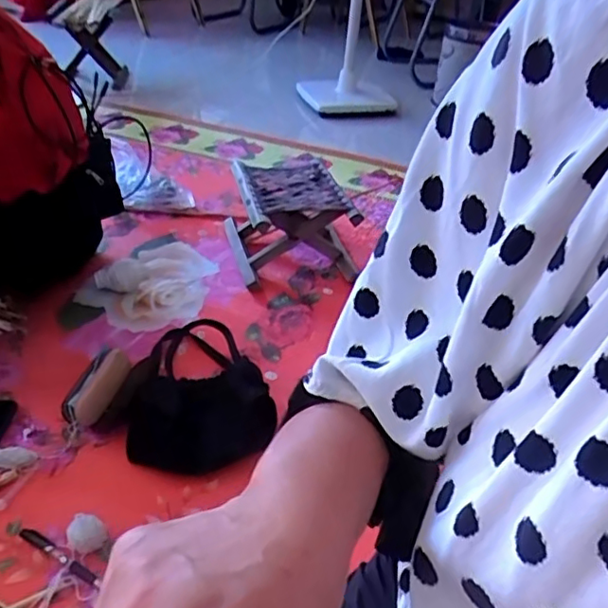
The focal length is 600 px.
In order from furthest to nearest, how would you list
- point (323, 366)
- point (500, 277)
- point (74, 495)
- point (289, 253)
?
point (289, 253) > point (74, 495) > point (323, 366) > point (500, 277)

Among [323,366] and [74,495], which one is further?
[74,495]

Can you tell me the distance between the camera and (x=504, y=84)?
0.825 ft

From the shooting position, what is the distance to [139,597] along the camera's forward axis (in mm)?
199

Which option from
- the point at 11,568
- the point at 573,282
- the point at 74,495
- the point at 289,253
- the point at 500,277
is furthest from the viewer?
the point at 289,253

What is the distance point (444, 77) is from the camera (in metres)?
2.408

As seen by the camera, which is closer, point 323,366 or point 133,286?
point 323,366

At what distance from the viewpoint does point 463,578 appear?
0.789 ft

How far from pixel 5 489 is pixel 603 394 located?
2.613ft

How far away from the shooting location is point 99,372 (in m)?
0.906

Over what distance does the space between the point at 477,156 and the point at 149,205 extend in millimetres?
1204

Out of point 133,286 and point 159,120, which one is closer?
point 133,286

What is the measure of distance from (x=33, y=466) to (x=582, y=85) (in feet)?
2.697

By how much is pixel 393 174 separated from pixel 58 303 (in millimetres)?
1027

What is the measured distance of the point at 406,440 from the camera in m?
0.289

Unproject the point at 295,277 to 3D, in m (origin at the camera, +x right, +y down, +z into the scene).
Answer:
(-0.017, -0.057, 1.262)

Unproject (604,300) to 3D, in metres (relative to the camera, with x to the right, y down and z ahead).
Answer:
(0.101, -0.001, 0.201)

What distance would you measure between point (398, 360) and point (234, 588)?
0.134 metres

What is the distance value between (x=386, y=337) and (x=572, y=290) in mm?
121

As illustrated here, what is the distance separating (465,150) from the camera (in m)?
0.275

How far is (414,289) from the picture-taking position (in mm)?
312

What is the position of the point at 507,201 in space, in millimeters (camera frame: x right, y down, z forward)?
(85, -43, 251)

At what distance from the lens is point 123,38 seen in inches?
91.69
